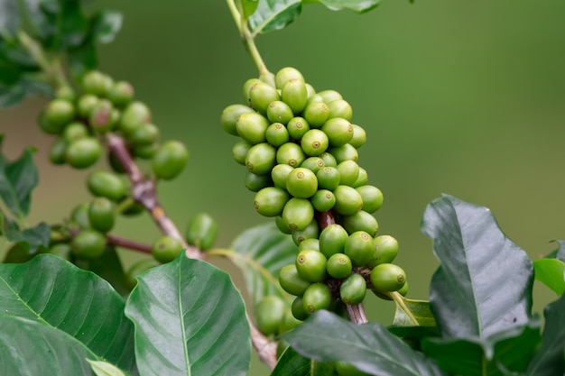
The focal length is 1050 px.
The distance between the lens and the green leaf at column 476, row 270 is 0.418 metres.
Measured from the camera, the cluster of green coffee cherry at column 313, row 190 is 0.441 metres away.
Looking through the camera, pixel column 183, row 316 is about 0.436 metres away.
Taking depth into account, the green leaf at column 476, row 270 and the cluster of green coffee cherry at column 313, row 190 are 0.075 metres apart.
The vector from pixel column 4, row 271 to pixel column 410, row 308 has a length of 0.176 metres.
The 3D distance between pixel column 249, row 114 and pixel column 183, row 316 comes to 0.094 metres.
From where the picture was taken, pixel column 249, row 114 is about 0.463 metres away.
